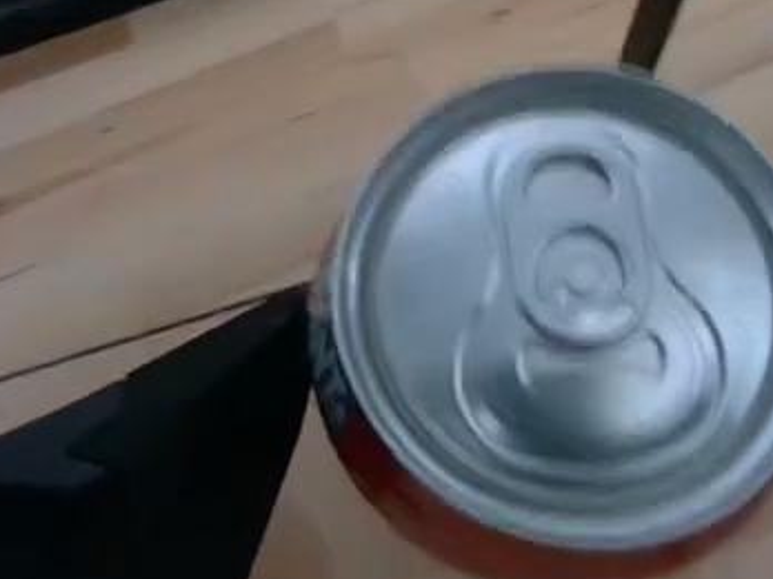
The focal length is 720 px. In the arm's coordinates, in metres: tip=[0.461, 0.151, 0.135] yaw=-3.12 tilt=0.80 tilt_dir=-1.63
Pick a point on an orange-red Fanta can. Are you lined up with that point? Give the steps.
Orange-red Fanta can: pixel (580, 296)
Where the gripper would land if lowered vertically: (551, 327)
Error right in the picture: about -0.002 m
Error up in the picture: about -0.005 m (measured parallel to the ground, though from here the point appears above the landing spot)
Picture right, in the arm's axes = (cos(yaw), sin(yaw)) = (cos(-3.12), sin(-3.12)) = (-1.000, -0.022)
Picture up, in the arm's axes = (-sin(yaw), cos(yaw)) = (0.022, -1.000)
Move = error right * picture right + error up * picture up = -0.002 * (-1.000, -0.022) + (-0.005) * (0.022, -1.000) = (0.002, 0.005) m
Goal = tip + move = (0.461, 0.151) + (0.002, 0.005) = (0.463, 0.156) m
Length of the move = sqrt(0.002^2 + 0.005^2) = 0.005 m
Lined up (within 0.02 m)? 0.005 < 0.02, so yes
